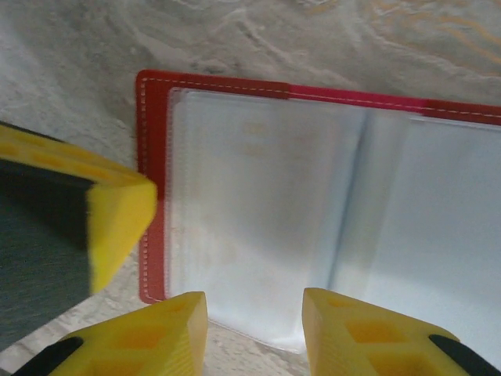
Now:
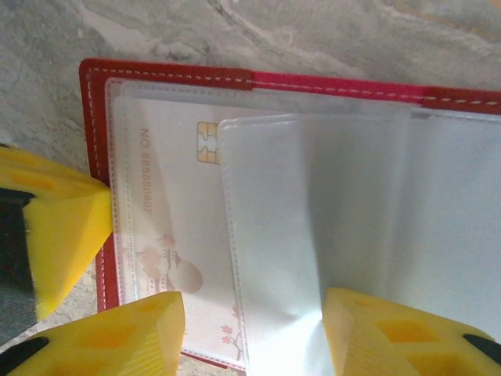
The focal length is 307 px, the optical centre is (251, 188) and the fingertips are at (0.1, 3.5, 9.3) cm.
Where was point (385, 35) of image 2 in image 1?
[377, 58]
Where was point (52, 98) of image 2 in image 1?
[105, 102]
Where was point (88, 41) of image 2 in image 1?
[139, 56]
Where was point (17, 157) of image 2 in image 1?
[76, 152]
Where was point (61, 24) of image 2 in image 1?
[117, 43]
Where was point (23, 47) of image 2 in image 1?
[84, 60]
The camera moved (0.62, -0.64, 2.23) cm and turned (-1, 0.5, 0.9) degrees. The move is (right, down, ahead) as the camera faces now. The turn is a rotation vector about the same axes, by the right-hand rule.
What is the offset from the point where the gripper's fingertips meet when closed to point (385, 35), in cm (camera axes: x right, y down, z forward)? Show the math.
In image 1: (377, 58)
Lens distortion: small
With the camera's turn undone = (377, 58) rotated by (1, -0.5, -0.9) degrees = (373, 50)
Parallax in y = 50 - 35 = 15 px
Pixels from centre = 50 - 188 = -138 px
Depth = (focal length * move down - pixels from centre * move ahead) / parallax = (307 * (-0.64) - (-138) * 2.23) / 15 = (-196.48 - (-307.74)) / 15 = 111.26 / 15 = 7.4 cm
Right of the camera = (x - centre x) * depth / focal length = (385 - 251) * 7.4 / 307 = 3.2 cm
Down from the camera = (y - centre y) * depth / focal length = (35 - 188) * 7.4 / 307 = -3.7 cm
From the fingertips = (right, down, depth) - fingertips = (3.2, -3.7, 7.4) - (0.1, 3.5, 9.3) = (3.1, -7.2, -1.9) cm
If I closed now, would that point be between the fingertips? no
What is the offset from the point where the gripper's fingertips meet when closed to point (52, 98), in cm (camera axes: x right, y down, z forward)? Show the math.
In image 1: (105, 102)
Lens distortion: small
With the camera's turn undone = (105, 102) rotated by (1, -0.5, -0.9) degrees = (100, 98)
Parallax in x = 100 - 52 = 48 px
Pixels from centre = 100 - 251 = -151 px
Depth = (focal length * move right - pixels from centre * move ahead) / parallax = (307 * 0.62 - (-151) * 2.23) / 48 = (190.34 - (-336.73)) / 48 = 527.07 / 48 = 11.0 cm
Right of the camera = (x - centre x) * depth / focal length = (52 - 251) * 11.0 / 307 = -7.1 cm
Down from the camera = (y - centre y) * depth / focal length = (98 - 188) * 11.0 / 307 = -3.2 cm
From the fingertips = (right, down, depth) - fingertips = (-7.1, -3.2, 11.0) - (0.1, 3.5, 9.3) = (-7.2, -6.7, 1.7) cm
If I closed now, would that point be between the fingertips? no
